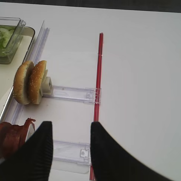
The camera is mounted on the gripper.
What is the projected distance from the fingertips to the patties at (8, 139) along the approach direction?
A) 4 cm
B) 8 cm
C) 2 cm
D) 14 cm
D) 14 cm
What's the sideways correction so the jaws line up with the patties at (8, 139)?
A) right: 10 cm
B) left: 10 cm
B) left: 10 cm
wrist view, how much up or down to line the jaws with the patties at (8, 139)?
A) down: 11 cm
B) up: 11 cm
A) down: 11 cm
